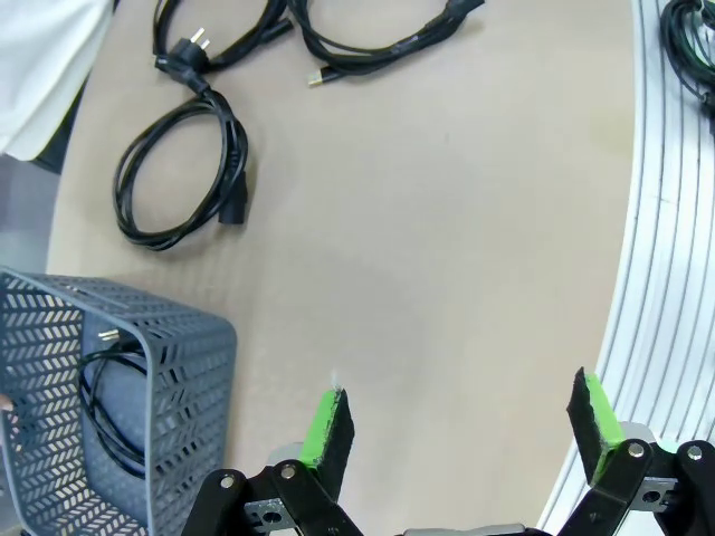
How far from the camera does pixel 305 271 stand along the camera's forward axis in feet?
1.085

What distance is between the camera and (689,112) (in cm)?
36.7

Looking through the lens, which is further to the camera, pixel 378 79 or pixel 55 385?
pixel 55 385

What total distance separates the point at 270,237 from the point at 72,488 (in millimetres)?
412

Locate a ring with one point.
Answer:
(110,407)

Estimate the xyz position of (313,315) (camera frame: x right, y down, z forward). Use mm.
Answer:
(-37, 34, 330)

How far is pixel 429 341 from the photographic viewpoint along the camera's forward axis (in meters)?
0.311

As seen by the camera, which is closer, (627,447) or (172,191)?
(627,447)

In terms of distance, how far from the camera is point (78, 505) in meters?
0.351

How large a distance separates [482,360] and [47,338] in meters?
0.422

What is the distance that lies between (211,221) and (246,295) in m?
0.075

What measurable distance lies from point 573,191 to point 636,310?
21.9cm

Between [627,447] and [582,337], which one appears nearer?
[627,447]

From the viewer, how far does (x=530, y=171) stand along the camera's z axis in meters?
0.292

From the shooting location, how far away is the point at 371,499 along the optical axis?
0.322 meters

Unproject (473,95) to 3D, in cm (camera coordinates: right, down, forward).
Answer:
(9.4, -14.6, 29.9)

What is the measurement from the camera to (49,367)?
0.336m

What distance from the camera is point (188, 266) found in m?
0.355
